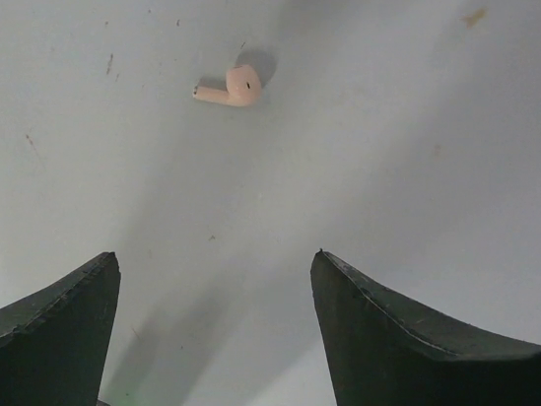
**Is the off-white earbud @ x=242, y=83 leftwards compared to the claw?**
No

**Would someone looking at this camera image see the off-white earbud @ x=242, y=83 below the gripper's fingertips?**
No

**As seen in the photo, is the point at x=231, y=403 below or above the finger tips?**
Below

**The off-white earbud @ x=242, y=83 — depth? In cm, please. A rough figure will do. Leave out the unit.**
20

